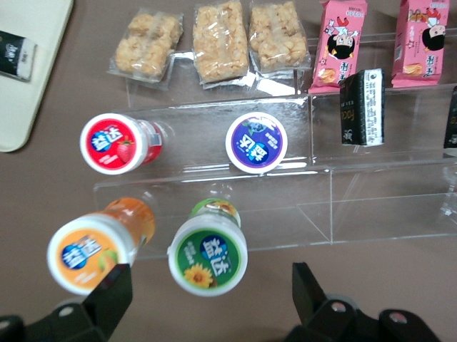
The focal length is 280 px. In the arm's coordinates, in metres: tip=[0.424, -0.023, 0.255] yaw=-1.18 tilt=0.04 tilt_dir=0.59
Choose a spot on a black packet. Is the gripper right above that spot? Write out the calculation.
Black packet: at (362, 89)
Going straight down, the gripper lands at: (217, 245)
Offset right in the image ≈ 0.138 m
Offset up in the image ≈ 0.119 m
Image right, in the arm's axes = (cos(yaw), sin(yaw)) = (cos(-1.18), sin(-1.18)) = (0.381, -0.925)
Image up, in the arm's axes = (-sin(yaw), cos(yaw)) = (0.925, 0.381)
Move = offset right × image right + offset up × image up = 0.138 × (0.381, -0.925) + 0.119 × (0.925, 0.381) = (0.163, -0.082) m
Goal = tip + move = (0.424, -0.023) + (0.163, -0.082) = (0.587, -0.105) m
Distance to move = √(0.163² + (-0.082)²) = 0.182 m
Lined up (within 0.02 m)? 0.182 ≥ 0.02, so no
